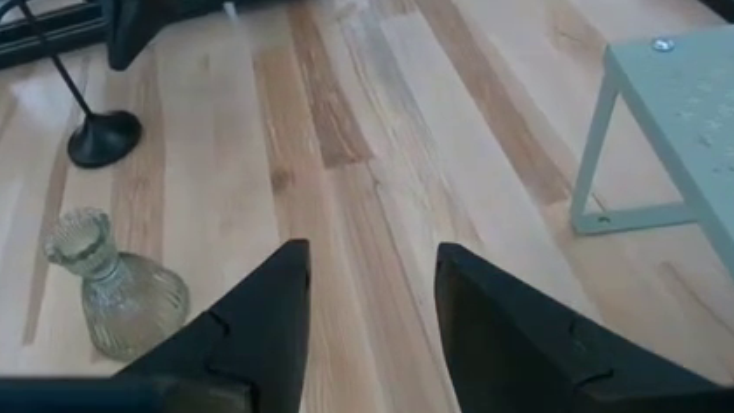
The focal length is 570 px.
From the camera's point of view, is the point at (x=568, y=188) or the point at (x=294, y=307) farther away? the point at (x=568, y=188)
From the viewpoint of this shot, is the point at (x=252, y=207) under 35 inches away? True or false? true
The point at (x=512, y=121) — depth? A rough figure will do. 18 inches
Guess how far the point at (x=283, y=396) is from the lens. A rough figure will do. 3 inches
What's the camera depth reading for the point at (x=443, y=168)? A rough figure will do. 17 inches
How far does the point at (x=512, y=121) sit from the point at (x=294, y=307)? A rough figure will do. 16 inches
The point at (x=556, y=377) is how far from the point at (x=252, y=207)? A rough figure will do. 15 inches
